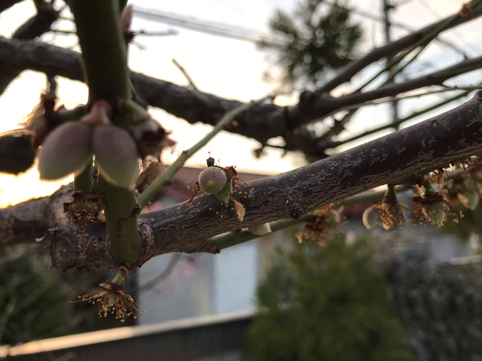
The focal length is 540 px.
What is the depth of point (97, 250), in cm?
18.2
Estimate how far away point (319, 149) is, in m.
0.37
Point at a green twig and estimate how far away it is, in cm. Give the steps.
Pixel: (402, 119)
Edge pixels: (330, 146), (479, 87)
Apparent span = √((479 − 330)² + (146 − 87)²) = 160 px
True span ≈ 8.1 cm
Depth = focal length × true span / apparent span = 540 × 8.1 / 160 = 27.3 cm
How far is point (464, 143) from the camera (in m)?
0.15
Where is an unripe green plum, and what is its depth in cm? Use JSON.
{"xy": [213, 180], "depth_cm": 16.4}
